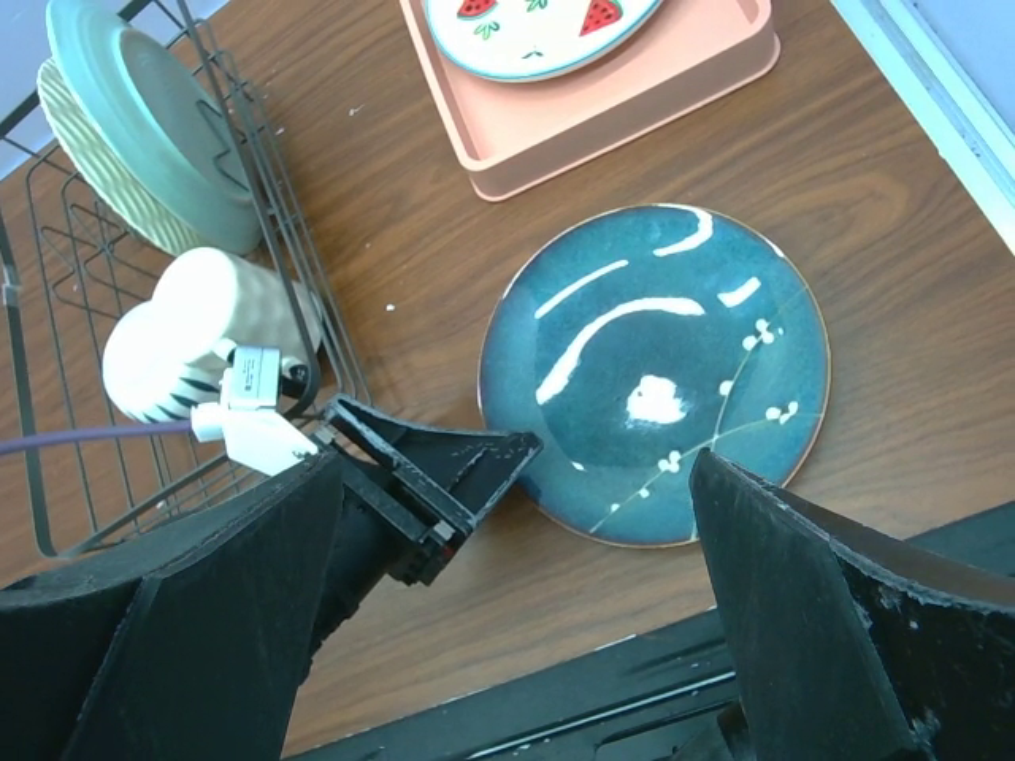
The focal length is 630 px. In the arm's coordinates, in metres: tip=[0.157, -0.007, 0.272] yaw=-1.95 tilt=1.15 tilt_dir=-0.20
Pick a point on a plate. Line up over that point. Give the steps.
Plate: at (660, 336)
Going straight down, the gripper lands at: (672, 510)
Error right in the image ≈ -0.001 m
Error up in the image ≈ 0.110 m
Image right, in the arm's axes = (cos(yaw), sin(yaw)) = (cos(-1.95), sin(-1.95)) = (-0.370, -0.929)
Image up, in the arm's axes = (-sin(yaw), cos(yaw)) = (0.929, -0.370)
Move = error right · image right + error up · image up = -0.001 · (-0.370, -0.929) + 0.110 · (0.929, -0.370) = (0.103, -0.040) m
Goal = tip + move = (0.157, -0.007) + (0.103, -0.040) = (0.260, -0.047) m
Distance to move = √(0.103² + (-0.040)²) = 0.110 m
Lined up already (within 0.02 m)? 0.110 ≥ 0.02, so no
